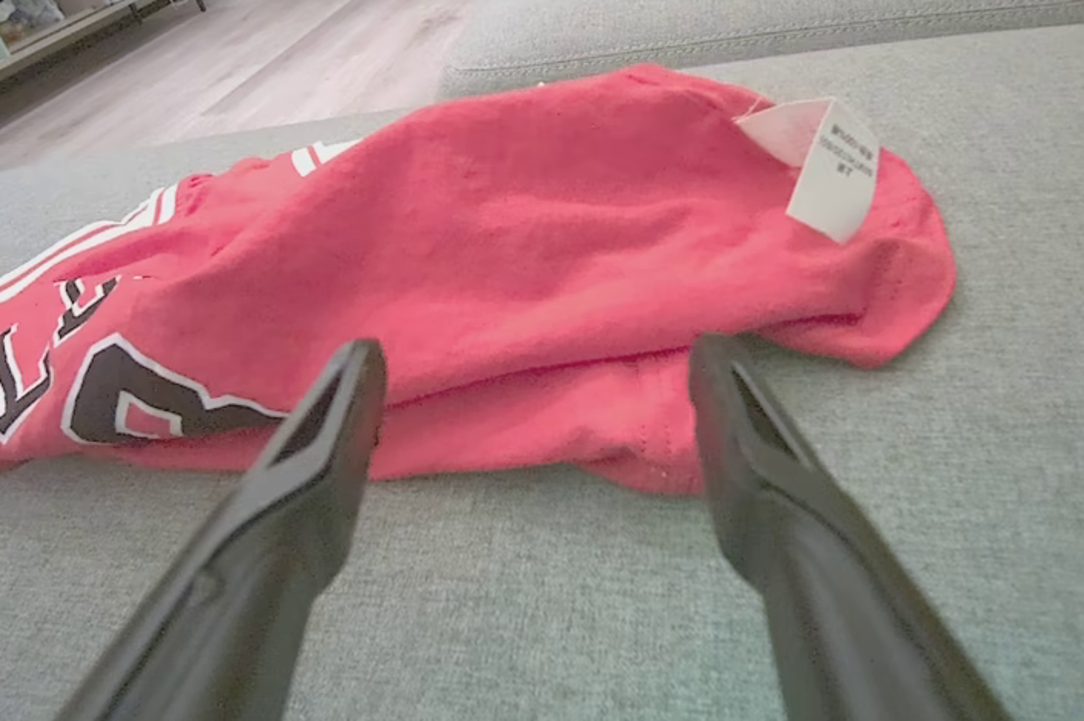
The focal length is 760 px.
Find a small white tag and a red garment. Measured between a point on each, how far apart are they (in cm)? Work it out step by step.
Small white tag: at (814, 134), depth ~ 21.4 cm
Red garment: at (548, 229), depth ~ 20.1 cm
Offset in the image plane ~ 8.1 cm
Depth offset = 21.4 - 20.1 = 1.3 cm
Total distance = sqrt(offset in the image plane**2 + depth offset**2) = sqrt(8.1**2 + 1.3**2) = 8.2 cm
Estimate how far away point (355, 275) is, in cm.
19.8
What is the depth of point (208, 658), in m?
0.06
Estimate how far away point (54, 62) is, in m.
2.69
